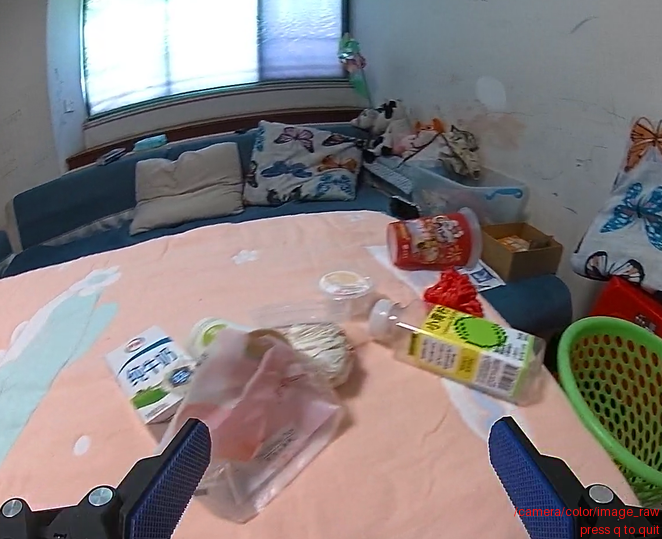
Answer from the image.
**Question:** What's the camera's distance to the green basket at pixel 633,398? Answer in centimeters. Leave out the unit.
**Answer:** 36.3

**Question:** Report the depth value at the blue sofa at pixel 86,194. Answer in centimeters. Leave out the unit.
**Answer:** 166.1

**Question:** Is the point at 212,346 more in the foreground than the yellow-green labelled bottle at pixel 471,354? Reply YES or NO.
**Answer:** YES

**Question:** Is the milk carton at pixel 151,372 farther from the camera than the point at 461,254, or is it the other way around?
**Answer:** point at 461,254

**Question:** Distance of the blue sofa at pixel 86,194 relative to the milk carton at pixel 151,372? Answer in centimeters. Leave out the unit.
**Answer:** 194.6

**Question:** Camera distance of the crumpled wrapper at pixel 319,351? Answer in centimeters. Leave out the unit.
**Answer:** 27.3

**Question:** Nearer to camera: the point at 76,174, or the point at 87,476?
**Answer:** point at 87,476

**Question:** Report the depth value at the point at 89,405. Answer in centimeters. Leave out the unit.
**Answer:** 27.4

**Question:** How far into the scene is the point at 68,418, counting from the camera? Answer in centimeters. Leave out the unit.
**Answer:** 25.7

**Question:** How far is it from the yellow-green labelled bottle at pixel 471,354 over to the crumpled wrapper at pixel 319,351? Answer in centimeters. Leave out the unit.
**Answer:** 12.5

